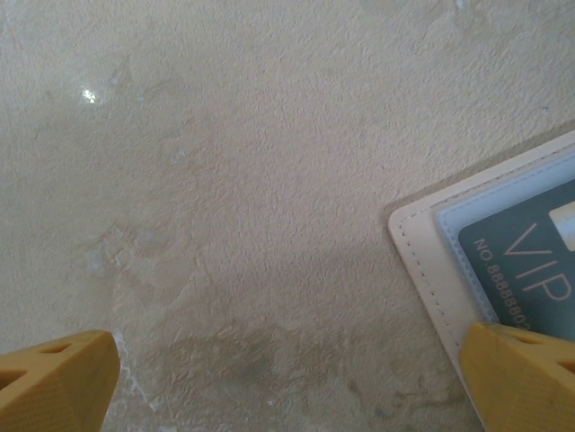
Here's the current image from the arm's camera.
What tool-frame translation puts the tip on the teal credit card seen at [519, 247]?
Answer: Right: 2.4 inches, then up: 0.9 inches, then forward: 0.4 inches
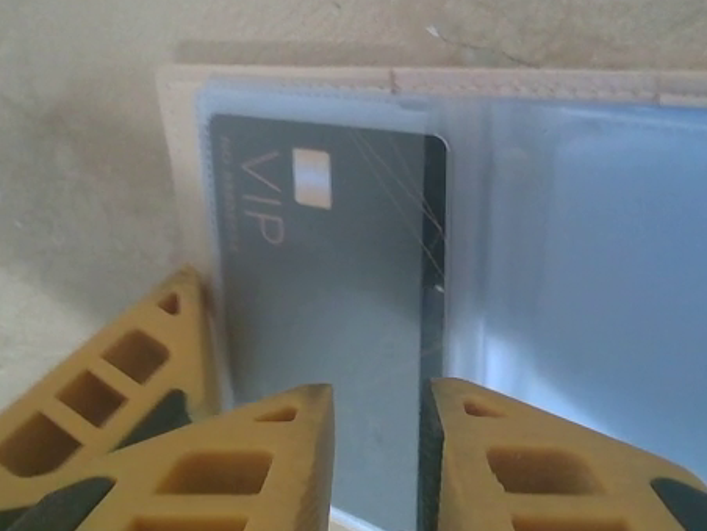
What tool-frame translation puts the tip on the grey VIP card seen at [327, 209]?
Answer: Left: 0.4 inches, then up: 0.6 inches, then forward: 1.4 inches
